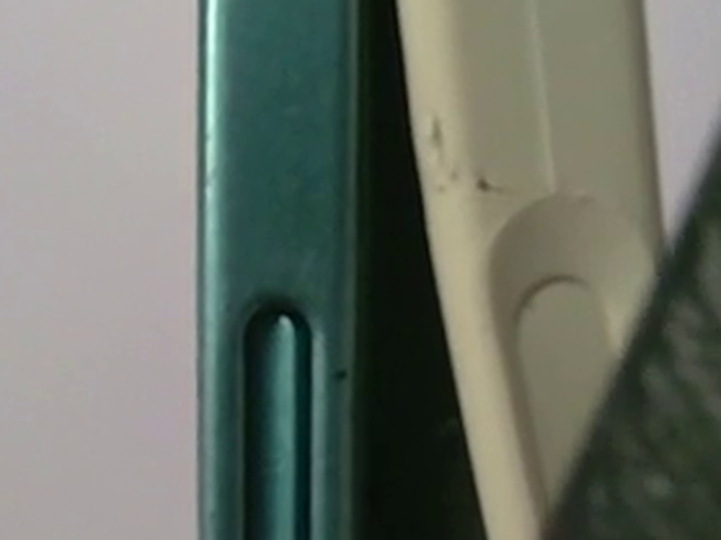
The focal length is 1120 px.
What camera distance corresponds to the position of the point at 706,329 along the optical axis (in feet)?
0.115

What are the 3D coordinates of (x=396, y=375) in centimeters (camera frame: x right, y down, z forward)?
(0.2, 0.7, 6.9)

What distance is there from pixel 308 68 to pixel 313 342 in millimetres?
14

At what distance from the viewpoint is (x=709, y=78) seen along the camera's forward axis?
0.368m

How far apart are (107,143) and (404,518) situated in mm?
385

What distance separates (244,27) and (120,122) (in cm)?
38.6

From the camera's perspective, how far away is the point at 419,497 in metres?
0.068

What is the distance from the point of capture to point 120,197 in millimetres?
437

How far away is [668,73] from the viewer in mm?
371

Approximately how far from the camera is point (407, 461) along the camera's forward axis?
0.068 meters

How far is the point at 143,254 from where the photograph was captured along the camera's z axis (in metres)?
0.437

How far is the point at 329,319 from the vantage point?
58 millimetres

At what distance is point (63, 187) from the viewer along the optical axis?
0.442 meters

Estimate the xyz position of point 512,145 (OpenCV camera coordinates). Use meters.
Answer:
(0.007, -0.006, 0.054)

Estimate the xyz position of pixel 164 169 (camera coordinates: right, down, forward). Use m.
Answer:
(-0.077, -0.038, 0.430)
